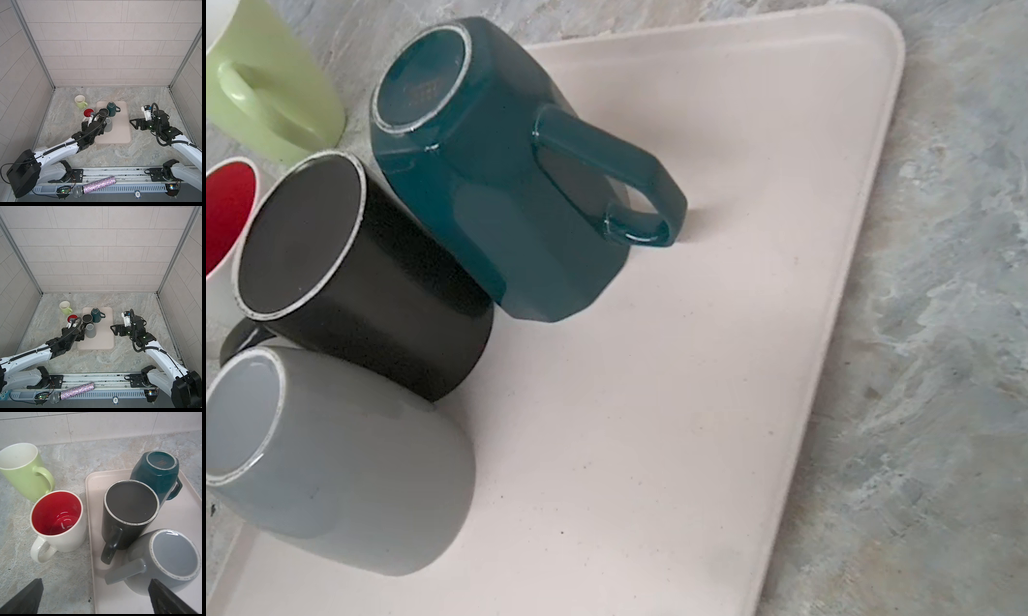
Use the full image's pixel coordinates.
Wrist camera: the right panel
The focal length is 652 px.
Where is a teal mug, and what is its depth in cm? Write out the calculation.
Pixel: (498, 179)
Opposite edges: (404, 48), (617, 274)
Apparent size = √((617 − 404)² + (274 − 48)²) = 311 px
Physical size ≈ 13.1 cm
Distance = focal length × physical size ÷ apparent size = 652 × 13.1 ÷ 311 = 27.5 cm
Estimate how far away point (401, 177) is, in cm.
25.9
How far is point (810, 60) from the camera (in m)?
0.31
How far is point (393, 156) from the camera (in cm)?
25.2
